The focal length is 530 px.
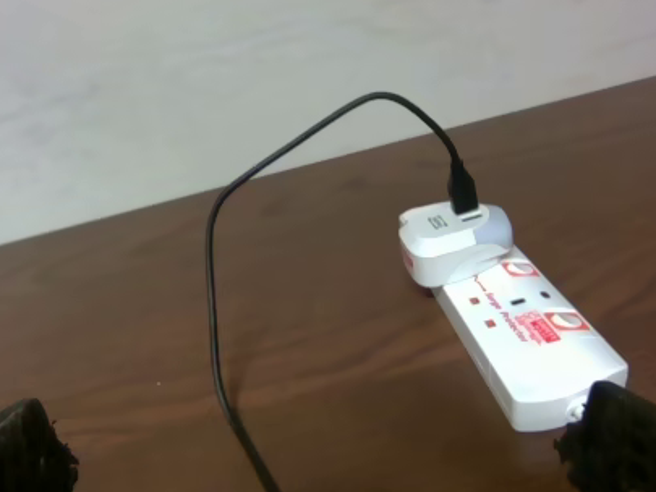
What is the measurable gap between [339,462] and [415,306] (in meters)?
0.13

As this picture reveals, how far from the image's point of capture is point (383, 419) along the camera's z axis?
0.951 ft

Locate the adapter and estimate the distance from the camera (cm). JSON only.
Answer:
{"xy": [446, 240], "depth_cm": 33.5}

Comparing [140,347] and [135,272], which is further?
[135,272]

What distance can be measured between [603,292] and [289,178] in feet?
1.12

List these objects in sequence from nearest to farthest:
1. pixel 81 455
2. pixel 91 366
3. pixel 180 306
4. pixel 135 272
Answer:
pixel 81 455 < pixel 91 366 < pixel 180 306 < pixel 135 272

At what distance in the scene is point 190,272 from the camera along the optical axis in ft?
1.50

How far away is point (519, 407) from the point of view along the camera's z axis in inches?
10.17

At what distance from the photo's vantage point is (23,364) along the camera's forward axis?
39.8 cm

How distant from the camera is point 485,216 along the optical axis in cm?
34.0

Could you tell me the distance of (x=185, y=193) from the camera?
615 millimetres

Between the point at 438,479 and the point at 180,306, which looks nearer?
the point at 438,479

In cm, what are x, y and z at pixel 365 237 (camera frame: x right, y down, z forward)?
(3.1, -0.7, 44.7)

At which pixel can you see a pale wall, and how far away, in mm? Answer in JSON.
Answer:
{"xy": [114, 75], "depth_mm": 538}

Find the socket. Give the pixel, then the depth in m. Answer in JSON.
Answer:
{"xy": [525, 342], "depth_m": 0.286}

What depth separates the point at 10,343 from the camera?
16.76 inches

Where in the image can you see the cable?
(216, 348)

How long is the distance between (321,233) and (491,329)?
0.20 metres

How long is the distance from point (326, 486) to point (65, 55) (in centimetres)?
48.7

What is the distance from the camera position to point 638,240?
38.0 cm

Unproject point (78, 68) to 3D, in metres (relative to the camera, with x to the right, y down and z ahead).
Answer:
(-0.258, -0.183, 0.529)
